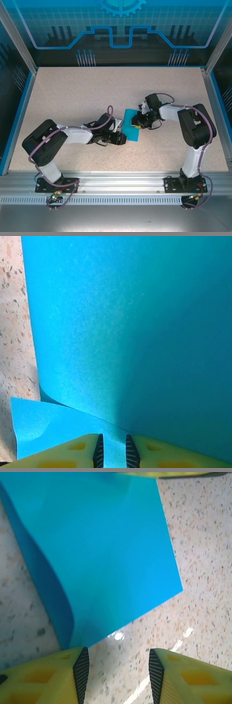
Of the surface at (x=14, y=381) and the blue sheet at (x=162, y=325), the one farther from the camera is the surface at (x=14, y=381).
Depth-wise, of the surface at (x=62, y=358) and the surface at (x=208, y=268), the nearer is the surface at (x=208, y=268).
The camera sees the surface at (x=102, y=264) at a depth of 7.3 centimetres.
Between the surface at (x=71, y=308) and the surface at (x=67, y=403), the object deeper in the scene is the surface at (x=67, y=403).
